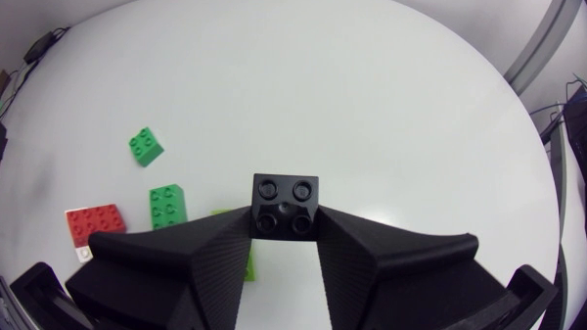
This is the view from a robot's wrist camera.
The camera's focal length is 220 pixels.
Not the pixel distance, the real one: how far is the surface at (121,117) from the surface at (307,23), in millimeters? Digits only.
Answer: 330
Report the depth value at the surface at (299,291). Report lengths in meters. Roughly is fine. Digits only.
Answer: 0.17
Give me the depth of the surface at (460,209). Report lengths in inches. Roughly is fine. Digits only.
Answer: 8
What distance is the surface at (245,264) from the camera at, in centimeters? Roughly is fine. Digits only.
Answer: 9
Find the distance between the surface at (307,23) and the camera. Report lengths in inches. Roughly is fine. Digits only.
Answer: 13
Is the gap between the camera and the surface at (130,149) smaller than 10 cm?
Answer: No
